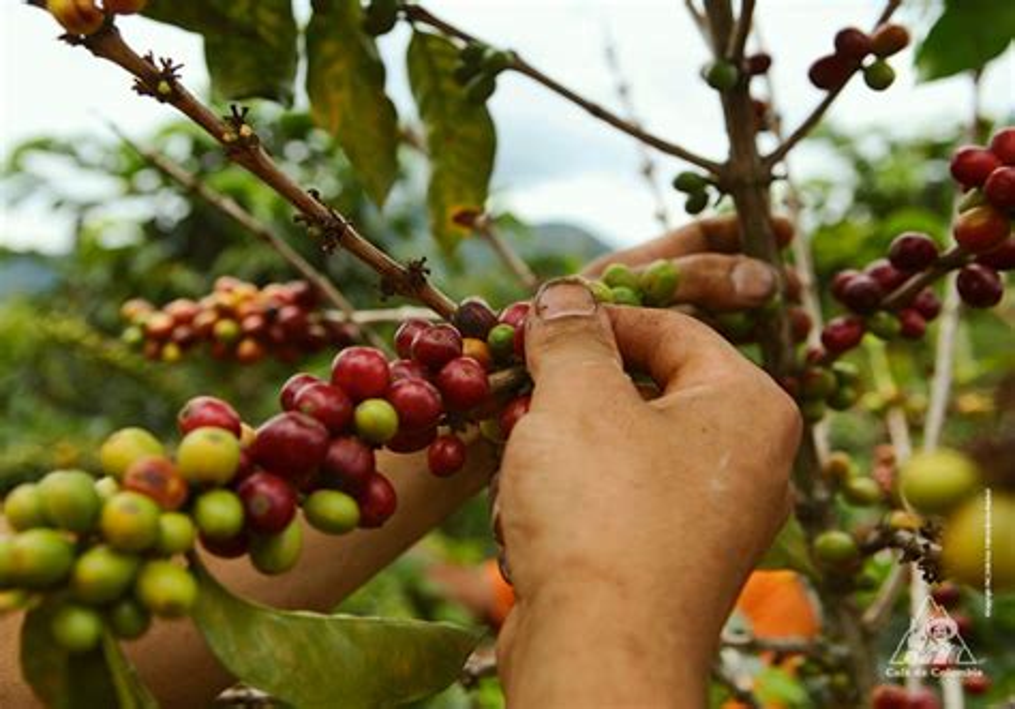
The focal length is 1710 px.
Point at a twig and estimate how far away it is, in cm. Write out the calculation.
Location: (264, 166)
Endpoints: (97, 33), (448, 315)
Apparent size = √((448 − 97)² + (315 − 33)²) = 450 px
True size ≈ 10.5 cm
Depth = focal length × true size ÷ apparent size = 1710 × 10.5 ÷ 450 = 39.9 cm
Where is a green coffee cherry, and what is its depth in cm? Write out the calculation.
Location: (103, 575)
Endpoints: (71, 587), (135, 560)
Apparent size = √((135 − 71)² + (587 − 560)²) = 69 px
True size ≈ 1.4 cm
Depth = focal length × true size ÷ apparent size = 1710 × 1.4 ÷ 69 = 34.7 cm
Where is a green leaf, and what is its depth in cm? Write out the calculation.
Location: (450, 136)
Endpoints: (433, 35), (465, 234)
Apparent size = √((465 − 433)² + (234 − 35)²) = 202 px
True size ≈ 6.5 cm
Depth = focal length × true size ÷ apparent size = 1710 × 6.5 ÷ 202 = 55.0 cm
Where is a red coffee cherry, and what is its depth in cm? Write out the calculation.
Location: (290, 444)
Endpoints: (251, 450), (328, 438)
Apparent size = √((328 − 251)² + (450 − 438)²) = 78 px
True size ≈ 1.6 cm
Depth = focal length × true size ÷ apparent size = 1710 × 1.6 ÷ 78 = 35.1 cm
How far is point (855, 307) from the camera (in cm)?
50.8
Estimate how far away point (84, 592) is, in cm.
33.1
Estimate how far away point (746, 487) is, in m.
0.378
